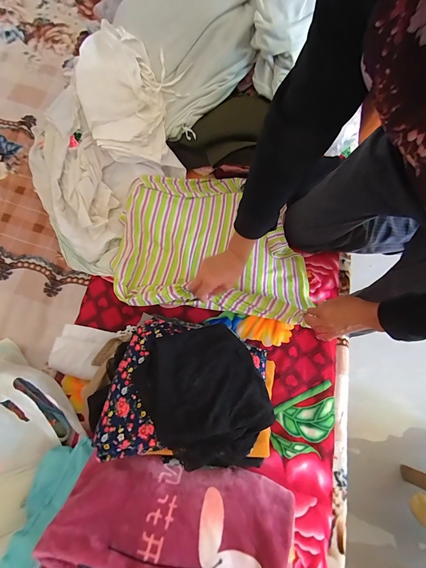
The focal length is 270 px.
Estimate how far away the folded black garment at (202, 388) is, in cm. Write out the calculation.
Edges: (177, 333), (235, 465)
True span: about 21.8 cm
Span in pixels = sqrt((235 - 177)^2 + (465 - 333)^2) = 144 px
Distance = focal length * true span / span in pixels = 270 * 21.8 / 144 = 40.9 cm
